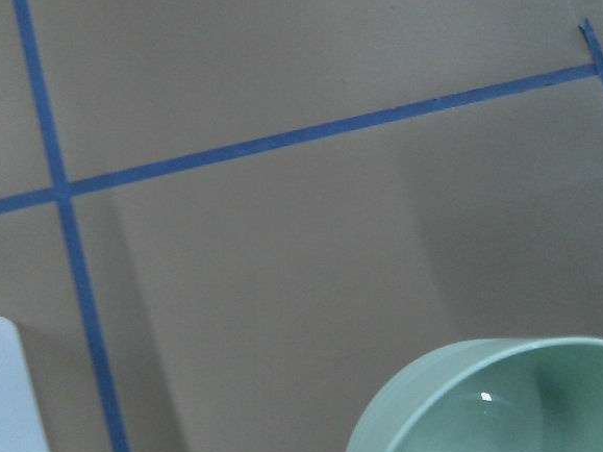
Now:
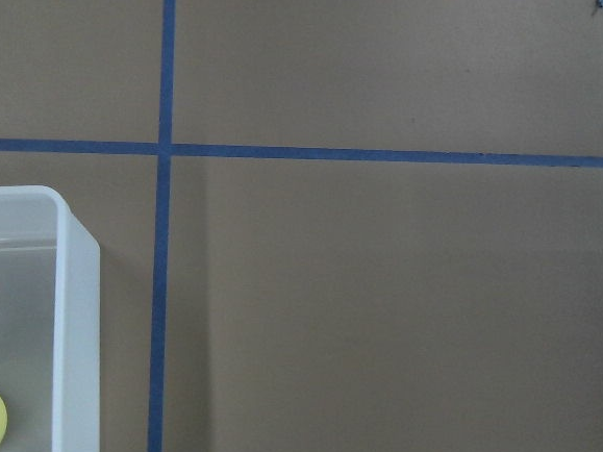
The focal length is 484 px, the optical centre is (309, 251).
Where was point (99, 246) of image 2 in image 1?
[15, 325]
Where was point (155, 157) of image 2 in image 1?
[54, 204]
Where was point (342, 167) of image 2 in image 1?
[275, 157]
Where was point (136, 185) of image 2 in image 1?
[40, 242]
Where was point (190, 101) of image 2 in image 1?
[79, 128]
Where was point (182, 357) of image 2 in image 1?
[141, 429]
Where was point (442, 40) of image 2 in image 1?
out of view
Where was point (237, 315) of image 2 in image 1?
[194, 362]
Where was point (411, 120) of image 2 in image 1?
[343, 81]
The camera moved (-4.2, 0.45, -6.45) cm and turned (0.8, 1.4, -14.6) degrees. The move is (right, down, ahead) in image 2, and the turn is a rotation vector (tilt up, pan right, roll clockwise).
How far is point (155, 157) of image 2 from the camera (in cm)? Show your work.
In image 1: (54, 204)
Lens distortion: small
Corrected for the turn = (54, 204) rotated by (-0.8, -1.4, 14.6) degrees = (59, 145)
Shift in x = 59 - 155 = -96 px
Pixels from centre = 59 - 309 = -250 px
Depth = (focal length * move right - pixels from centre * move ahead) / shift = (484 * (-4.2) - (-250) * (-6.45)) / (-96) = (-2032.8 - 1612.5) / (-96) = -3645.3 / (-96) = 38.0 cm
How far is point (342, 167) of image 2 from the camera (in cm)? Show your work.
In image 1: (275, 157)
Lens distortion: small
Corrected for the turn = (275, 157) rotated by (-0.8, -1.4, 14.6) degrees = (287, 157)
Shift in x = 287 - 342 = -55 px
Pixels from centre = 287 - 309 = -22 px
Depth = (focal length * move right - pixels from centre * move ahead) / shift = (484 * (-4.2) - (-22) * (-6.45)) / (-55) = (-2032.8 - 141.9) / (-55) = -2174.7 / (-55) = 39.5 cm
